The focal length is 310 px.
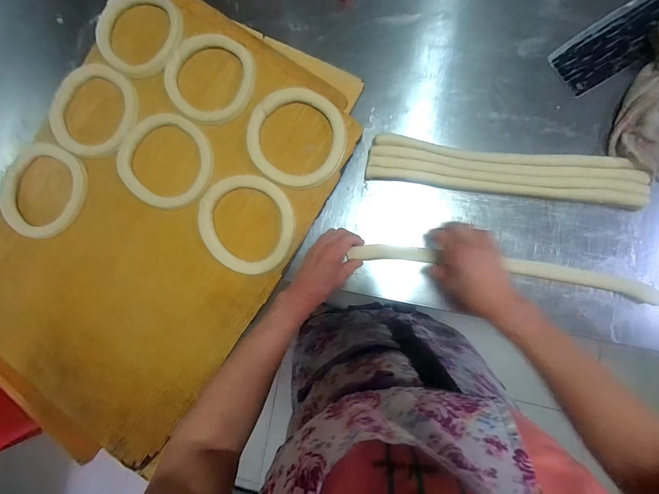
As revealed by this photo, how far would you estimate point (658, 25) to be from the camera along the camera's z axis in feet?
1.513

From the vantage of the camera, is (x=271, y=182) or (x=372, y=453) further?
(x=271, y=182)

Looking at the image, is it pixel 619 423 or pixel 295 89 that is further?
pixel 295 89

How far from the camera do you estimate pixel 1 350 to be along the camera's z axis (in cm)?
61.1

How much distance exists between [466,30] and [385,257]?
408mm

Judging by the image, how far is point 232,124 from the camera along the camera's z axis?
1.821 ft

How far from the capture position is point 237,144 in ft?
1.826

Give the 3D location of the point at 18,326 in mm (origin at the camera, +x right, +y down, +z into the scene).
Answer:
(-601, 153, 601)

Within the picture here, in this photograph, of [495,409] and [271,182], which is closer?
[495,409]

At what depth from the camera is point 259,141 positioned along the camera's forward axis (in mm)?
531

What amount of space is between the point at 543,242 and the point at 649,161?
193mm

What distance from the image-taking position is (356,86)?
0.534m

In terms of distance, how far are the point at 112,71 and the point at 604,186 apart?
84.8 cm

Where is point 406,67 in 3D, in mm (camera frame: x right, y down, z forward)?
(132, -306, 531)

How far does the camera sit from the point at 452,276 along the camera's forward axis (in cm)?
43.5

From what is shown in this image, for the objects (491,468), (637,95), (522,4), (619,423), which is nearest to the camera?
(491,468)

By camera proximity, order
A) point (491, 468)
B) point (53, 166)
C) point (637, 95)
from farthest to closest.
point (53, 166) → point (637, 95) → point (491, 468)

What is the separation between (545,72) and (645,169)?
210 mm

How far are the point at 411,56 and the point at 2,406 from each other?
1.655 m

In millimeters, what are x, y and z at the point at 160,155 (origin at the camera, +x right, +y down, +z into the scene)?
(-314, -171, 577)

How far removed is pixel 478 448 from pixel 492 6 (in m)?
0.654

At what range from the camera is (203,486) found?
27.7 centimetres

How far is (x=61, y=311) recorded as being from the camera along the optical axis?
1.972 feet
